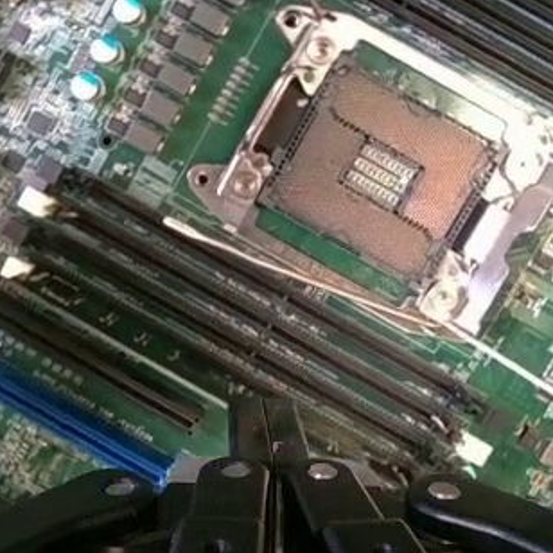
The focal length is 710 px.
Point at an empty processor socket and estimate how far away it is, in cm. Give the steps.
Position in the image: (381, 166)
Edges: (298, 129), (463, 217)
Size in pixels = sqrt((463 - 298)**2 + (217 - 129)**2) = 187 px
True size ~ 5.7 cm
Distance = focal length * true size / size in pixels = 710 * 5.7 / 187 = 21.6 cm
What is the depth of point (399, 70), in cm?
21.7
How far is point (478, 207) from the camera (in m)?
0.216
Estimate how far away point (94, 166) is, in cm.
22.4
